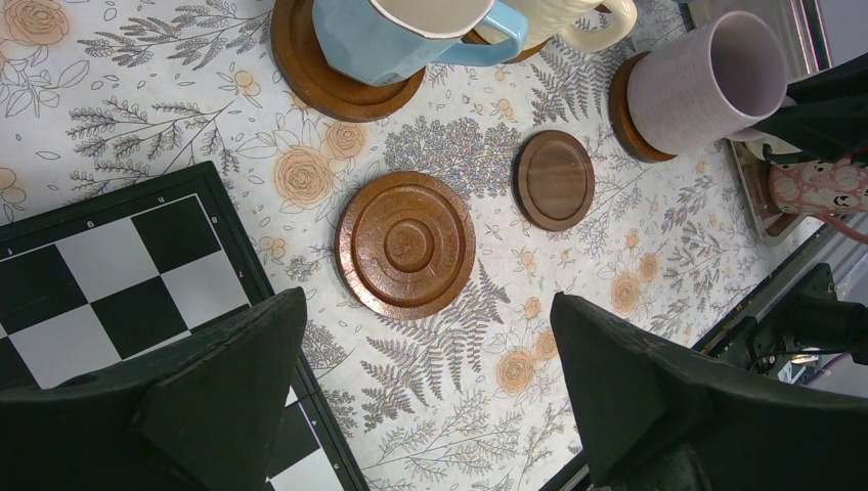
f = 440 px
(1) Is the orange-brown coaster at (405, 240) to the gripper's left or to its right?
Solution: Aligning the TCP with the orange-brown coaster at (405, 240) requires a shift to the left.
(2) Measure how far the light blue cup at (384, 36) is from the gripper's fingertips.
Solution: The separation between the fingertips and the light blue cup at (384, 36) measures 144 mm.
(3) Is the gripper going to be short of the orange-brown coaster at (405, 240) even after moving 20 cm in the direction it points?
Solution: no
